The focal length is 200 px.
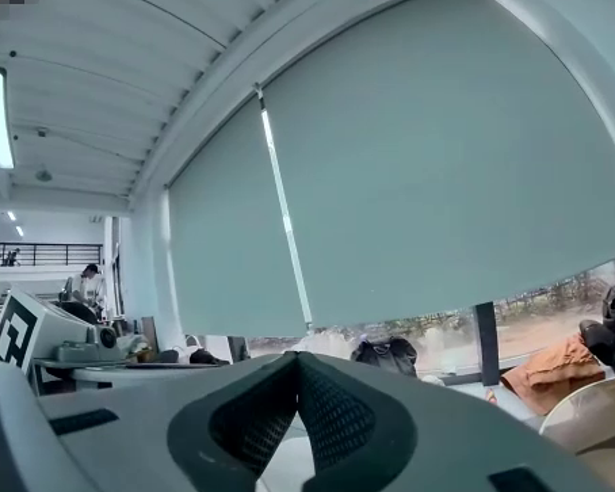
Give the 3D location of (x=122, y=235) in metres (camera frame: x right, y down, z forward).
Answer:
(-3.426, -0.229, 2.994)

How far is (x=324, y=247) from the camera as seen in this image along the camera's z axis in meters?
1.056

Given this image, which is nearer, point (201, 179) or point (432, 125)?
point (432, 125)

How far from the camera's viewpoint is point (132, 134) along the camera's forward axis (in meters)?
1.681

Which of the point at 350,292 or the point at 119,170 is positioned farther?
the point at 119,170

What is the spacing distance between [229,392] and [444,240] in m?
0.914

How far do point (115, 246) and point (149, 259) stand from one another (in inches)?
121.37

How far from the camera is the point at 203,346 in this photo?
1978mm

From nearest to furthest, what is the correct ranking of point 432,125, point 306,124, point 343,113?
point 432,125 < point 343,113 < point 306,124

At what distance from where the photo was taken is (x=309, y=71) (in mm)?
1147

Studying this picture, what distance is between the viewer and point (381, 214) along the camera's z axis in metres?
0.904

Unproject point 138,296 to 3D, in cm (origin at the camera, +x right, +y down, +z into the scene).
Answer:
(-236.0, 69.3, 231.0)

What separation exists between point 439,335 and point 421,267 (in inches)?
17.78

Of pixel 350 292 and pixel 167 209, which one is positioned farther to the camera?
pixel 167 209

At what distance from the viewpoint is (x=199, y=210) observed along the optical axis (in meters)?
1.747

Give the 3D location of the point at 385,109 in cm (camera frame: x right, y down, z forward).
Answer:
(39.5, -68.7, 89.6)

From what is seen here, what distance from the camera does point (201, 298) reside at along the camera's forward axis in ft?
5.558

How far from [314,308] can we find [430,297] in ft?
1.866

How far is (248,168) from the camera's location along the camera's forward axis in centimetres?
140.0

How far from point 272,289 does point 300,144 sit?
0.899 metres

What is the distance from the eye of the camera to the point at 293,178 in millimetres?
1182

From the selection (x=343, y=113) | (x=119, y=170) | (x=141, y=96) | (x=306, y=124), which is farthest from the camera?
(x=119, y=170)

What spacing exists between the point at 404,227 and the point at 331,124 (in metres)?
0.697
